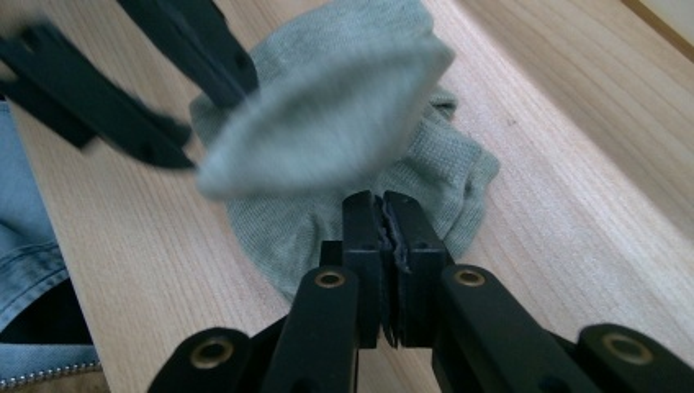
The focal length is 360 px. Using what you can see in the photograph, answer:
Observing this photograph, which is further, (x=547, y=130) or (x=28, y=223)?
(x=28, y=223)

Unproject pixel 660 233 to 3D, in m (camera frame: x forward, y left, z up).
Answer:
(0.105, -0.093, -0.011)

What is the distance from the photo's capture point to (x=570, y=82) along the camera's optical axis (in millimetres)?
120

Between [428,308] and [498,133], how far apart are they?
7.5 centimetres

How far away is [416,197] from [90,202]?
122 mm

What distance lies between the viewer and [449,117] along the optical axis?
0.12 metres

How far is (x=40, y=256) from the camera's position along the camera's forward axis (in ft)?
0.66

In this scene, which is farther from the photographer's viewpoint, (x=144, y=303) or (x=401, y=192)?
(x=144, y=303)

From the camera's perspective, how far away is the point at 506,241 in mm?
110

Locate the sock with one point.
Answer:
[360, 148]

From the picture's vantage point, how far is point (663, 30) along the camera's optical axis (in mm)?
118

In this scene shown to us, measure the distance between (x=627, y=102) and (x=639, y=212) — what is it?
3.7cm

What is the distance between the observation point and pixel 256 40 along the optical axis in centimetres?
14.1

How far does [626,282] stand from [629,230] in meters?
0.02

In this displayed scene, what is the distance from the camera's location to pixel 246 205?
0.339 ft

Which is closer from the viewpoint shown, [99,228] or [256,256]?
[256,256]

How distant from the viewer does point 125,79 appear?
14.7 cm

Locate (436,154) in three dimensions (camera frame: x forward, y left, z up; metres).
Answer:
(0.097, -0.024, 0.011)
